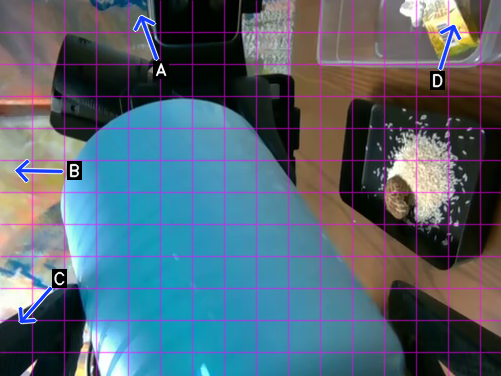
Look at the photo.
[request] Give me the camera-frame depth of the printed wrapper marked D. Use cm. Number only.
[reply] 38.4
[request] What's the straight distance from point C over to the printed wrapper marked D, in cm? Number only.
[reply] 46.8
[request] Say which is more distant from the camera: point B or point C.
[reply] point B
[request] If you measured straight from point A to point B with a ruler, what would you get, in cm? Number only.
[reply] 51.5
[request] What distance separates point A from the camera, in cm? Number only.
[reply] 80.8
